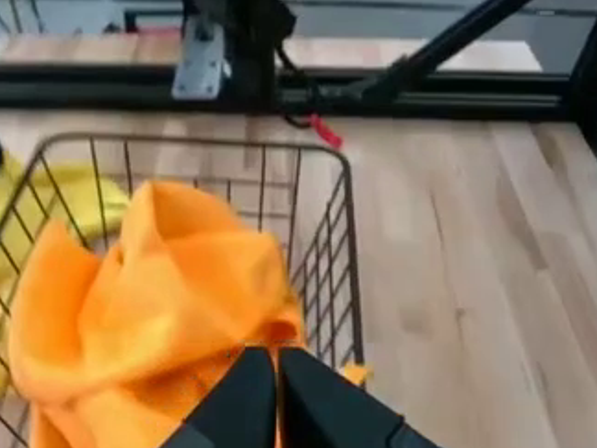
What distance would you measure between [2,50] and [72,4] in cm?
220.9

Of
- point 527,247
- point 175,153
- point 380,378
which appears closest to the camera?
point 380,378

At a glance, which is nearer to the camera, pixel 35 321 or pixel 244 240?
pixel 35 321

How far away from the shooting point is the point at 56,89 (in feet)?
2.151

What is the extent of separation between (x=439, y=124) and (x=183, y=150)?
0.279 m

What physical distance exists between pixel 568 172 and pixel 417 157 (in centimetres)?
14.7

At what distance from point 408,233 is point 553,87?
0.289 metres

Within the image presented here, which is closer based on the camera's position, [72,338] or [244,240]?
[72,338]

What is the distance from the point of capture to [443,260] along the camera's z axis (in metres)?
0.530

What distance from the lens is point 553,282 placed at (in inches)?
20.52

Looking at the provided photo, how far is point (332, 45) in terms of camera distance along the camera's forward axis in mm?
774

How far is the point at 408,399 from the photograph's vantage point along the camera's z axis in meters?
0.427

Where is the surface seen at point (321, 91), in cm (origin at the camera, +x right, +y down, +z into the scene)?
(2.2, -14.4, 67.3)

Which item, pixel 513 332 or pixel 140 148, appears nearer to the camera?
pixel 513 332

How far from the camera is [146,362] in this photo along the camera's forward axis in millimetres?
322

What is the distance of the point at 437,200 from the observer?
0.587 m

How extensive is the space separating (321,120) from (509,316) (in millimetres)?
288

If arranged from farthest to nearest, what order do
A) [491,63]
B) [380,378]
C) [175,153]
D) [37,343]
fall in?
1. [491,63]
2. [175,153]
3. [380,378]
4. [37,343]

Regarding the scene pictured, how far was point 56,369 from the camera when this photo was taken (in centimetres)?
31.5

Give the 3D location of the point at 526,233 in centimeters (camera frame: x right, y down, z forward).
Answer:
(20.1, 1.0, 56.4)

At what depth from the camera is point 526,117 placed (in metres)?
0.693

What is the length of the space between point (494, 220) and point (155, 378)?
367 millimetres

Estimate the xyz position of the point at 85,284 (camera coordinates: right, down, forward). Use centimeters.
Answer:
(-13.8, 3.9, 37.2)
